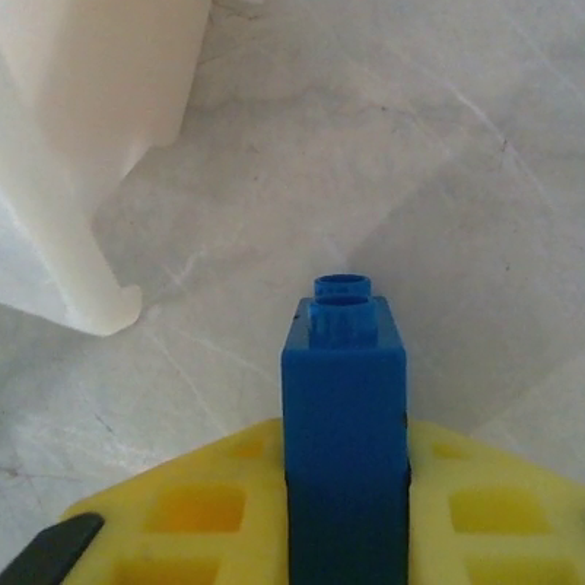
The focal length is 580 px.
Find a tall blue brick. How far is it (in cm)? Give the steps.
Pixel: (342, 355)
Endpoints: (283, 431), (405, 428)
Size in the image = sqrt((405 - 283)^2 + (431 - 428)^2) = 122 px
True size ≈ 1.5 cm
Distance from the camera = focal length * true size / size in the image = 580 * 1.5 / 122 = 7.1 cm
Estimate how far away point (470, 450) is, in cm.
7.8
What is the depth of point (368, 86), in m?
0.10
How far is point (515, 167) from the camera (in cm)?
9.6
